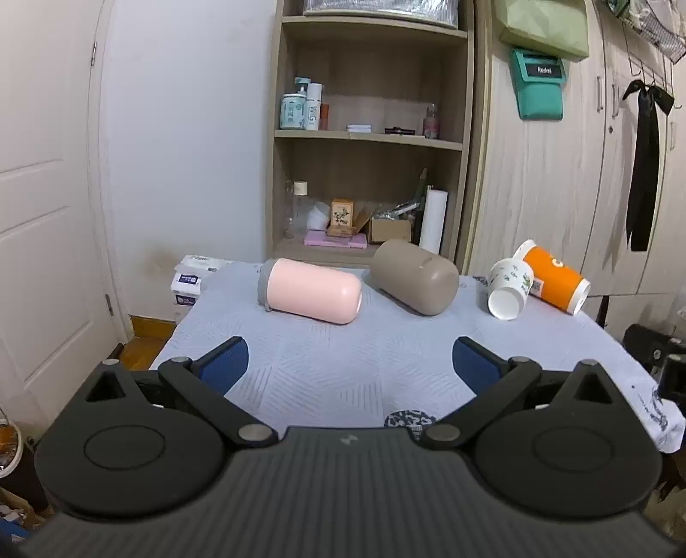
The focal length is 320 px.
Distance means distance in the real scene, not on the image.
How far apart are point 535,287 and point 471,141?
418 mm

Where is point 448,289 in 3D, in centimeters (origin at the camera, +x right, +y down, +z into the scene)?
(12.7, 3.0, 38.2)

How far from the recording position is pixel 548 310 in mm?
419

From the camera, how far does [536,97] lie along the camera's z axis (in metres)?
0.555

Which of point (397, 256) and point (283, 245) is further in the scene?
point (283, 245)

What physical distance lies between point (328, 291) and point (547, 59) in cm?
70.6

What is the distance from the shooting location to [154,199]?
1.091 metres

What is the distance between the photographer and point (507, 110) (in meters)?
0.601

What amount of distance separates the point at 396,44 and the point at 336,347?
0.824 meters

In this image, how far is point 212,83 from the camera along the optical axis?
3.089ft

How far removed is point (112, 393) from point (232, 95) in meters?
1.143

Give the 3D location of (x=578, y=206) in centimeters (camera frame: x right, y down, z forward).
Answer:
(61.1, -15.5, 67.0)

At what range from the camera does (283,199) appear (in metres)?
0.864

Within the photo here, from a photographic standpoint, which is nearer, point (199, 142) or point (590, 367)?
point (590, 367)

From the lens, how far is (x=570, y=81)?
1.806 ft

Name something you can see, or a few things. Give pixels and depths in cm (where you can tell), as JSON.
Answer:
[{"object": "white door", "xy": [43, 193]}, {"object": "orange paper cup", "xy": [555, 277], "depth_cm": 41.8}, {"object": "pale blue-grey cloth", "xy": [343, 378], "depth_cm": 27.9}, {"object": "taupe cup", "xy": [414, 276], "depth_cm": 37.9}, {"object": "pink cup", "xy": [313, 290], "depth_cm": 35.1}]

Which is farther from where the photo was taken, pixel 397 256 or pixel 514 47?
pixel 514 47

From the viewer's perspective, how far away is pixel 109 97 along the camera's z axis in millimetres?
910
